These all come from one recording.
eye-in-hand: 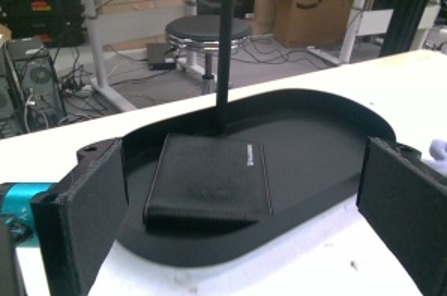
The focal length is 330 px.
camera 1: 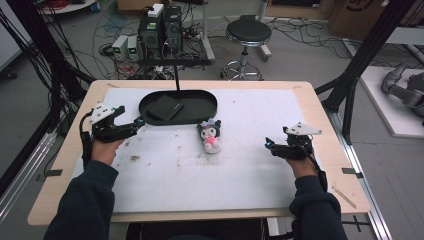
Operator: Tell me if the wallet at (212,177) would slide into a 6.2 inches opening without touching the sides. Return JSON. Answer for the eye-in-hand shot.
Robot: {"value": true}
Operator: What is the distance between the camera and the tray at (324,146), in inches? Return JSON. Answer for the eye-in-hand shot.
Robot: {"value_in": 13.7}
